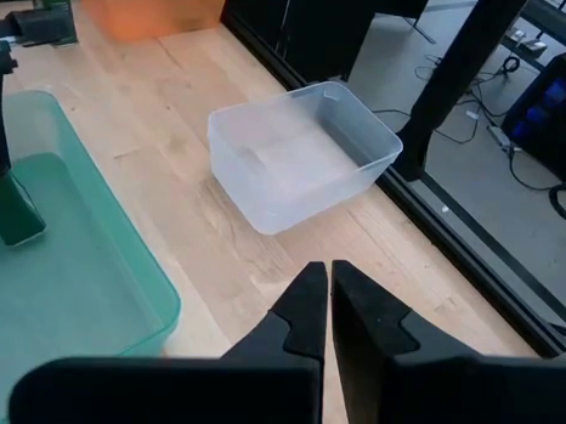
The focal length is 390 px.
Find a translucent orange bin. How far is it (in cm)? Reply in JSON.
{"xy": [139, 12], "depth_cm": 50.6}
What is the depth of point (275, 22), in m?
1.583
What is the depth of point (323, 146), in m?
0.487
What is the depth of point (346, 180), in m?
0.394
